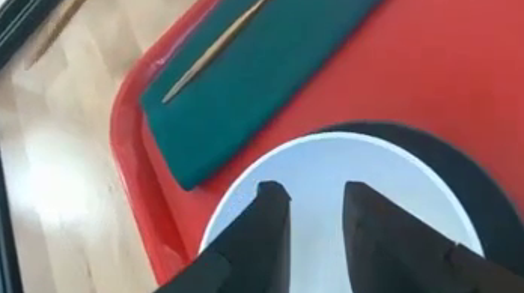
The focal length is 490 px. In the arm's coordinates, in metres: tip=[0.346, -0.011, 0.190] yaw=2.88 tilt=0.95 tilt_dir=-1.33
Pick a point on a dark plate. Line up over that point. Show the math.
Dark plate: at (499, 227)
Spot straight below the gripper: (502, 287)
Error right in the picture: about 0.007 m
Error up in the picture: about 0.027 m
Picture right, in the arm's axes = (cos(yaw), sin(yaw)) = (cos(2.88), sin(2.88)) = (-0.966, 0.259)
Picture up, in the arm's axes = (-sin(yaw), cos(yaw)) = (-0.259, -0.966)
Move = error right * picture right + error up * picture up = 0.007 * (-0.966, 0.259) + 0.027 * (-0.259, -0.966) = (-0.014, -0.024) m
Target = tip + move = (0.346, -0.011) + (-0.014, -0.024) = (0.332, -0.035) m
Distance to move = sqrt((-0.014)^2 + (-0.024)^2) = 0.028 m
Lined up already (within 0.02 m)? 0.028 >= 0.02, so no
